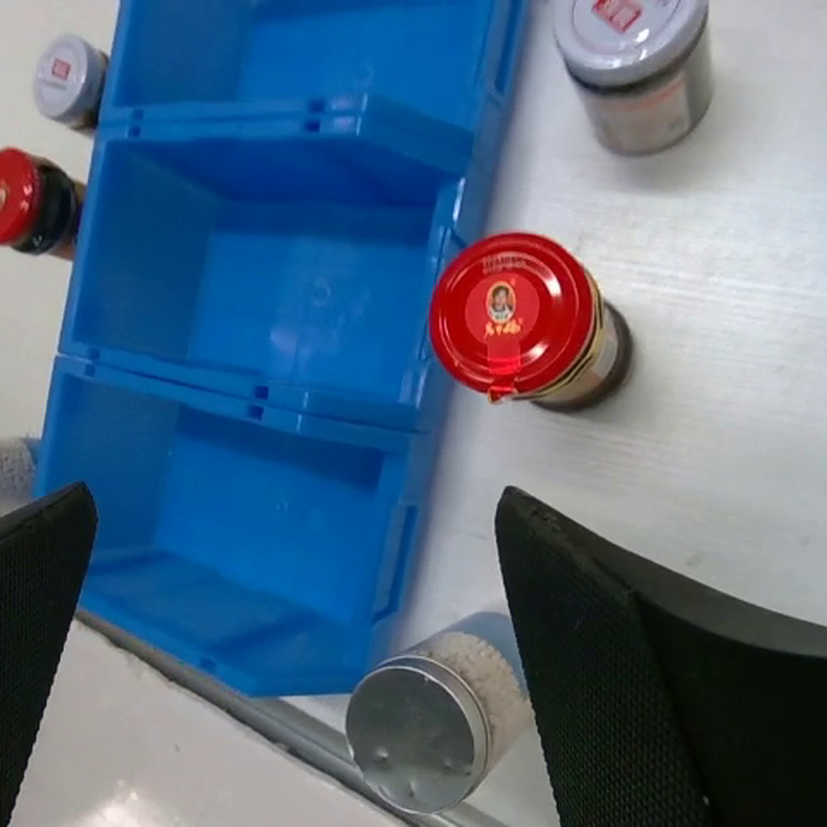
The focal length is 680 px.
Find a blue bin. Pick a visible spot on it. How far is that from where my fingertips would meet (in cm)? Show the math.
Where the fingertips would meet: pixel (293, 499), depth ≈ 14.9 cm
Blue bin: pixel (259, 533), depth ≈ 48.7 cm
Forward = object depth − fingertip depth = 48.7 − 14.9 = 33.8 cm
Right of the fingertips ≈ -3.9 cm
Down from the fingertips ≈ 6.2 cm
Total distance = √(forward² + right² + down²) = √(33.8² + (-3.9)² + 6.2²) = 34.6 cm
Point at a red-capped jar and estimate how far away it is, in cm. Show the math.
Location: (522, 328)
Edges: (472, 387), (587, 273)
Size in the image = √((587 − 472)² + (387 − 273)²) = 162 px
Real size ≈ 6.1 cm
Distance = focal length × real size ÷ size in the image = 680 × 6.1 ÷ 162 = 25.6 cm
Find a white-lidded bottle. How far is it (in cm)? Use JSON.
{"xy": [638, 59], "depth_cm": 28.4}
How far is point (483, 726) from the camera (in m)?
0.260
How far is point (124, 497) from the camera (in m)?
0.503
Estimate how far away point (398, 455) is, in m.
0.371
